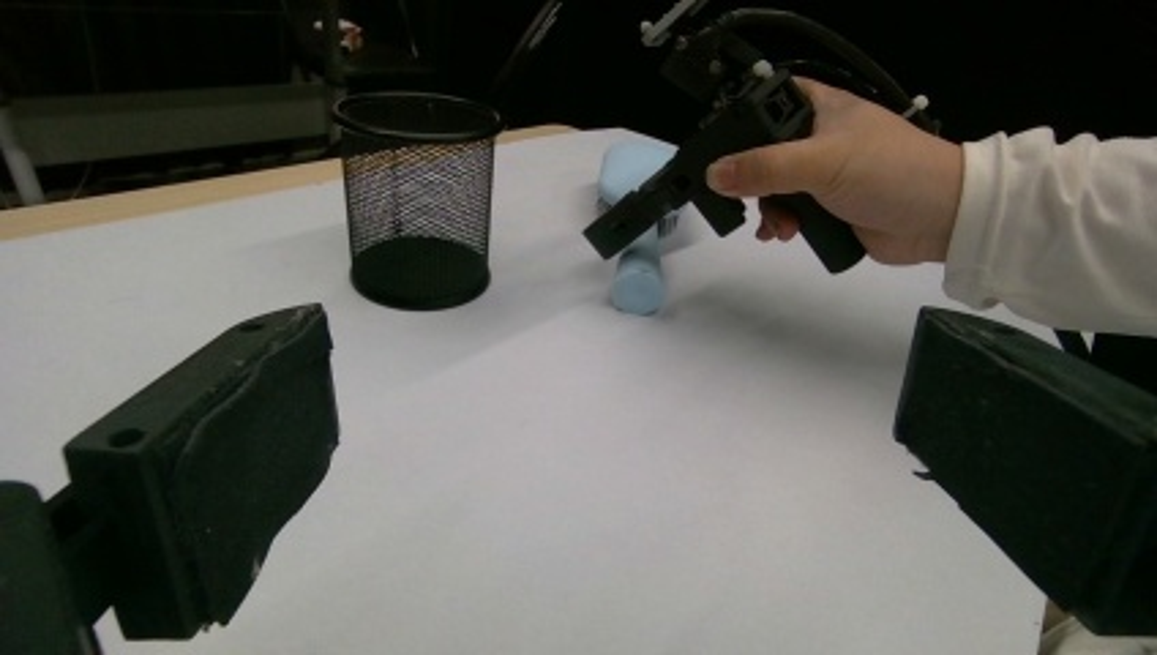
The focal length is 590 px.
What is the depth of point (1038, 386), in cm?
6.8
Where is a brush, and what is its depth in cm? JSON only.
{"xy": [642, 274], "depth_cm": 34.9}
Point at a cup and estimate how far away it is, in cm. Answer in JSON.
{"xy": [416, 192], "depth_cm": 29.7}
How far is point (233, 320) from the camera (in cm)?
30.4
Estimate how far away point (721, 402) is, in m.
0.302
